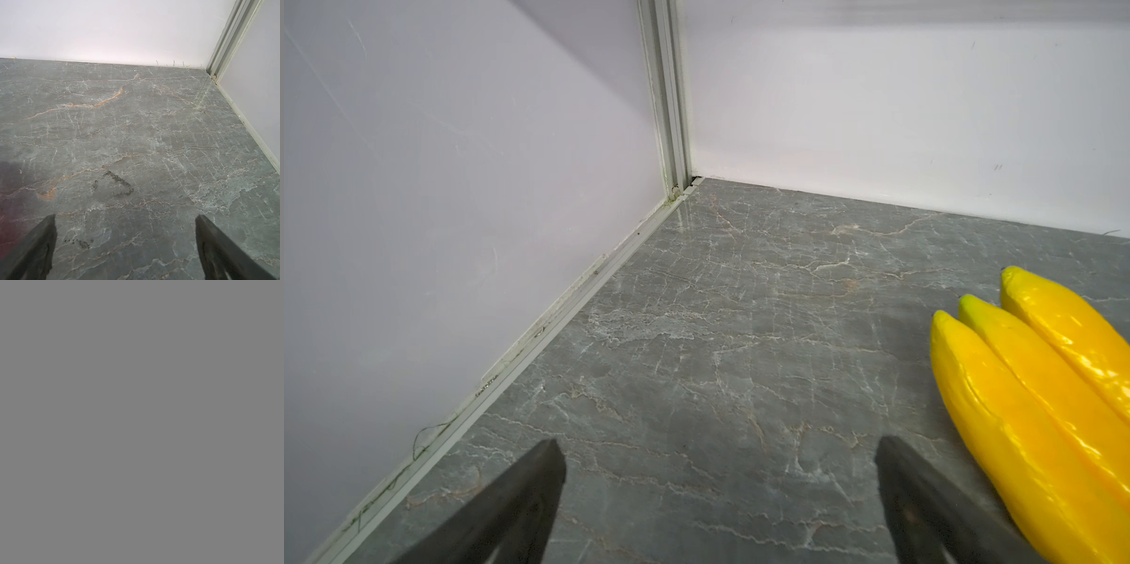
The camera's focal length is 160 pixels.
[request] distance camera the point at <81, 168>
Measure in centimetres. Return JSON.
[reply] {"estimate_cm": 19.8}
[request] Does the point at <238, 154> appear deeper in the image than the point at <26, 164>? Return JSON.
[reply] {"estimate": true}
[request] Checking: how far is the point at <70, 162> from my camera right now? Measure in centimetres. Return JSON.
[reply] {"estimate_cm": 20.0}
